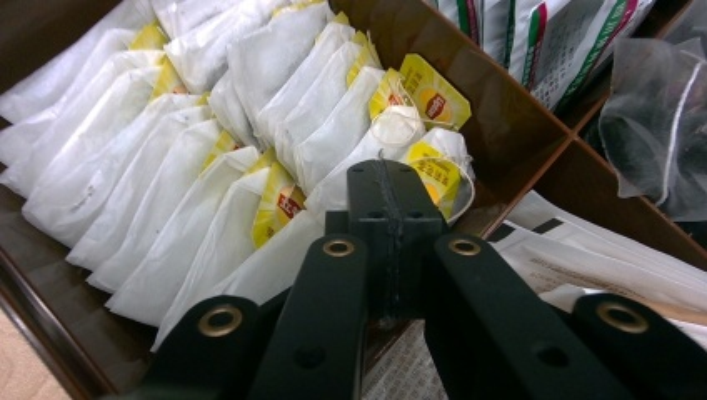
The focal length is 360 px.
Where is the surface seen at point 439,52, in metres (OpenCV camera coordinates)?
(0.029, -0.050, 0.121)

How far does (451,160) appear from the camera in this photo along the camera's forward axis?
116 mm

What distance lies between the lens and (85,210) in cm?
9.3

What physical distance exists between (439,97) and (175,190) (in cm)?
9.3

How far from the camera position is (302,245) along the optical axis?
0.11 metres

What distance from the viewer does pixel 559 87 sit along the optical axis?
0.12m

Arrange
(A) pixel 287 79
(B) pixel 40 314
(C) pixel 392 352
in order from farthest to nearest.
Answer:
(A) pixel 287 79, (C) pixel 392 352, (B) pixel 40 314

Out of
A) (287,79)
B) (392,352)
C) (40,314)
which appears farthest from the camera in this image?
(287,79)

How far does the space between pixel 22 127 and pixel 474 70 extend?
12.8cm

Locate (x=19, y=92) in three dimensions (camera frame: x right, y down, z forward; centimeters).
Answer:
(-8.8, -2.8, 9.4)

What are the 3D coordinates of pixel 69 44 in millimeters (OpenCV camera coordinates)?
(-82, -45, 103)

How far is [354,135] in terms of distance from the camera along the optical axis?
11.7cm

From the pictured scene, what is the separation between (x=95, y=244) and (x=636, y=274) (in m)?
0.14

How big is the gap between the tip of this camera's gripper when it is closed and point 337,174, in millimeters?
12

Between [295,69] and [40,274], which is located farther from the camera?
[295,69]

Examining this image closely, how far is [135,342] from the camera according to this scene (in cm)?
8.5

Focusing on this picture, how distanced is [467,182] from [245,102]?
74 millimetres

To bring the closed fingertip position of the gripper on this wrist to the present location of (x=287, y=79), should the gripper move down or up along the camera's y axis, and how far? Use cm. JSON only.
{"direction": "up", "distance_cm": 3.4}

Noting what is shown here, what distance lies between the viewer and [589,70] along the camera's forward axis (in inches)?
4.71

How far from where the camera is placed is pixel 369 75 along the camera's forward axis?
12.6cm

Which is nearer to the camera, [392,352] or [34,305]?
[34,305]

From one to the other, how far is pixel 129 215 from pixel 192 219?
0.052ft

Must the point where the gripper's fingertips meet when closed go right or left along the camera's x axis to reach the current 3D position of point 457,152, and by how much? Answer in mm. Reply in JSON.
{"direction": "right", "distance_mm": 30}

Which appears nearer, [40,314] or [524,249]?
[40,314]

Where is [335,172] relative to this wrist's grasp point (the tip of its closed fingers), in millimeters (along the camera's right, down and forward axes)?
(-10, -4, 6)

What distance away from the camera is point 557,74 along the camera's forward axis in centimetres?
11.9

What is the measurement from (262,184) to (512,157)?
0.276ft
